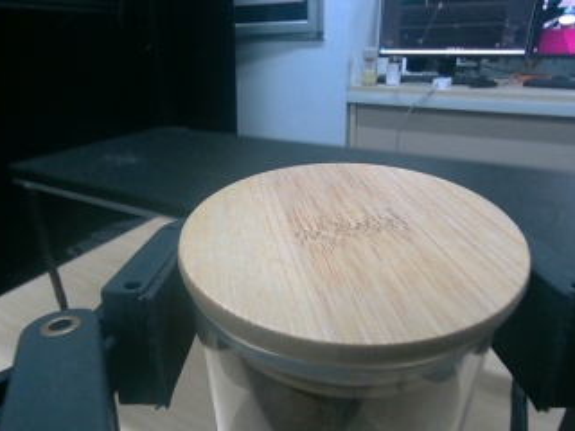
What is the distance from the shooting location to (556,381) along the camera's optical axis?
0.07 m

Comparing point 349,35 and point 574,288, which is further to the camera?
point 349,35

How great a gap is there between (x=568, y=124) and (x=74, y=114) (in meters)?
1.70

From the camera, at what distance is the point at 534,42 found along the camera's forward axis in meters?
1.49

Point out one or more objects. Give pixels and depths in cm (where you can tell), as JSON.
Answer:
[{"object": "round bamboo lid", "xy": [354, 255], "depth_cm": 6.7}, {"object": "low black bench", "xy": [241, 160], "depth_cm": 38.8}, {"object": "glass jar", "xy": [342, 395]}]

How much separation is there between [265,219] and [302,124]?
5.645ft

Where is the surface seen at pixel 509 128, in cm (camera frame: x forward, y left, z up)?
(135.6, -78.9, 31.0)

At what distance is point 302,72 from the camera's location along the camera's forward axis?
165.6cm

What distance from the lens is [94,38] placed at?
1.41 metres

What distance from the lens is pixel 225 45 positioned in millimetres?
1572

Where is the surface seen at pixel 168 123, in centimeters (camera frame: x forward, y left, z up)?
(165.7, 50.1, 39.0)

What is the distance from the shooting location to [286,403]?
6.1 cm

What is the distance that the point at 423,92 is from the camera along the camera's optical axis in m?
1.45

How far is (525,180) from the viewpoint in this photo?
316 millimetres

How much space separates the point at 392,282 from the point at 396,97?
1569 millimetres

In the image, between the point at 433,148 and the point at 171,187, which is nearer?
the point at 171,187

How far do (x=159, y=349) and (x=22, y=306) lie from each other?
57.2cm
